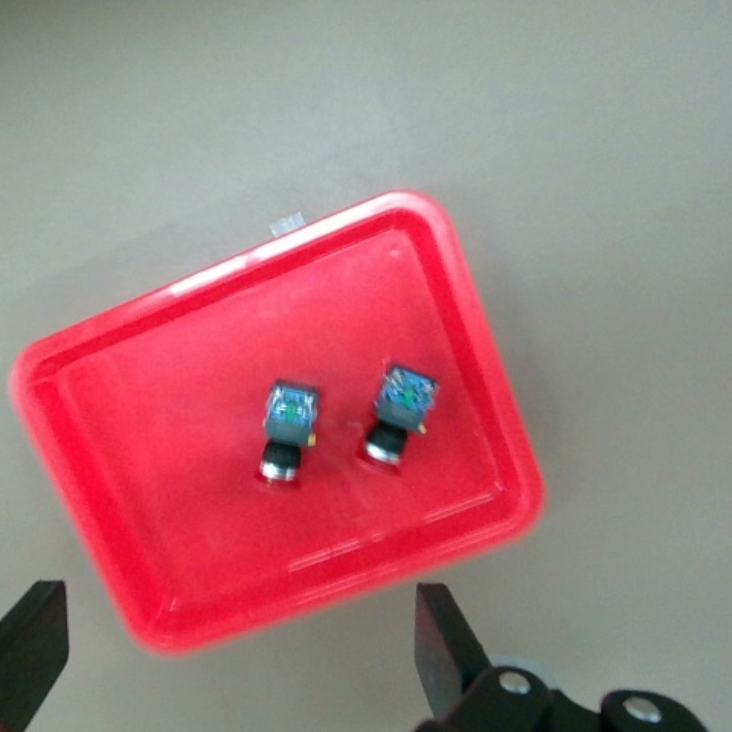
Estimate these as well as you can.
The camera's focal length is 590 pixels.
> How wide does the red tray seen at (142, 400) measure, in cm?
Around 33.6 centimeters, I'd say.
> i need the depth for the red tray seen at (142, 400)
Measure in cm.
Depth: 46.2 centimeters.
